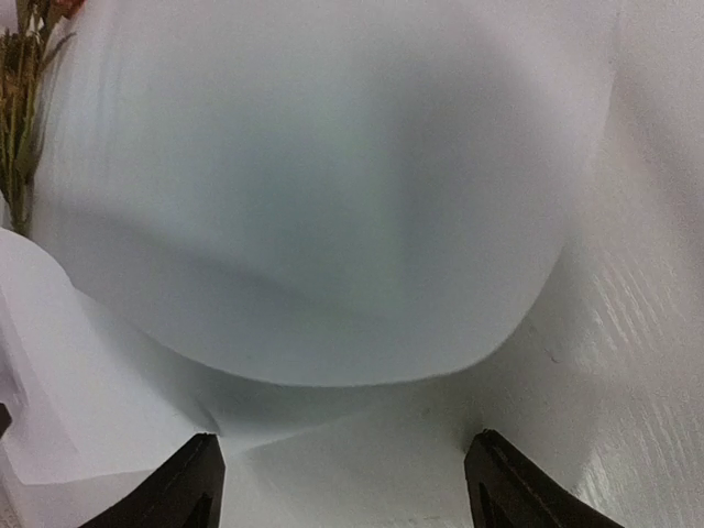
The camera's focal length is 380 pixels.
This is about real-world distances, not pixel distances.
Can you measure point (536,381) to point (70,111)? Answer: approximately 29.2 cm
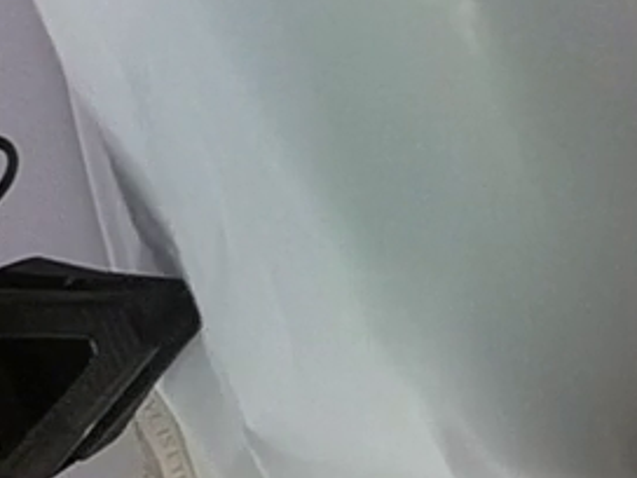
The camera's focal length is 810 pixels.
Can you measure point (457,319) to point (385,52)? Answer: approximately 3.4 cm
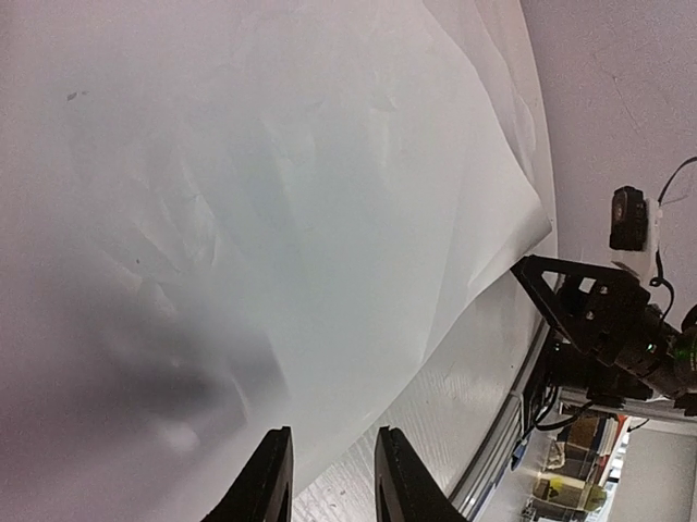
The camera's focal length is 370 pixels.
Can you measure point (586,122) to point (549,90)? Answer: approximately 7.1 cm
